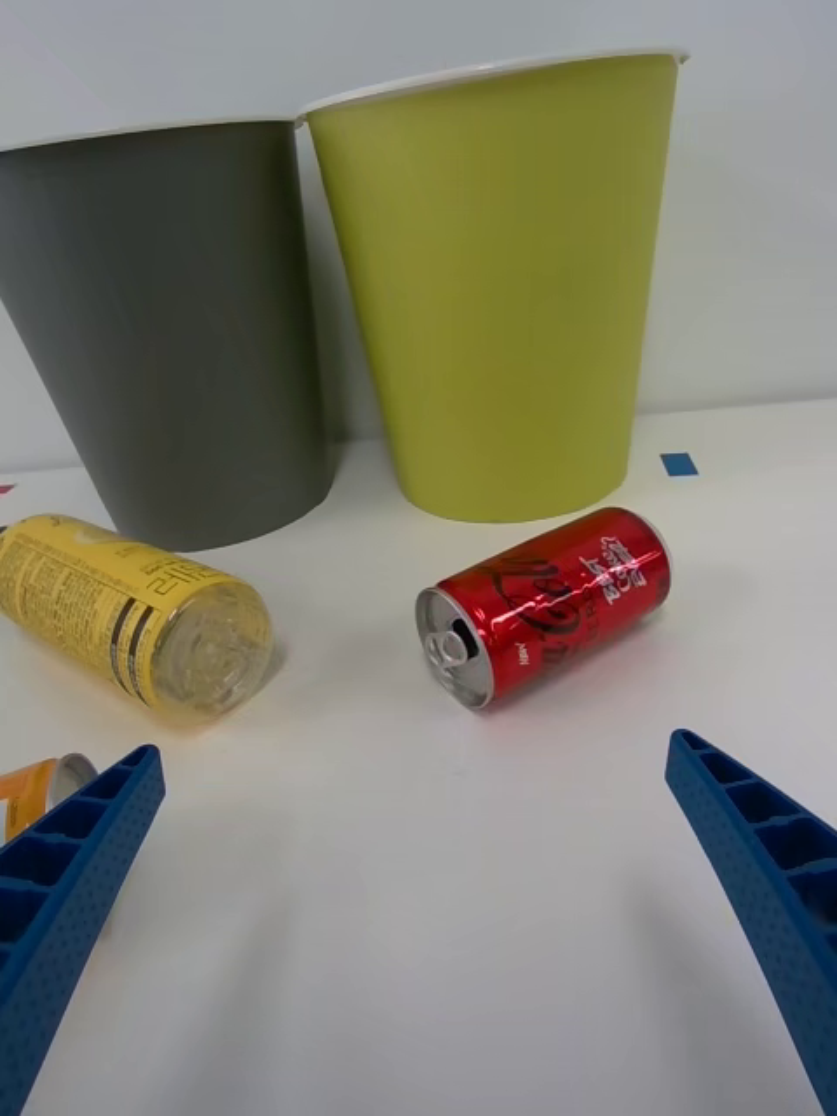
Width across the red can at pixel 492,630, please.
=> The physical width of the red can at pixel 492,630 comes out to 50 millimetres.
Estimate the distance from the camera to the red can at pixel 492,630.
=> The depth of the red can at pixel 492,630 is 254 millimetres.
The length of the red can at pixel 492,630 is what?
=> In real life, the red can at pixel 492,630 is about 112 millimetres long.
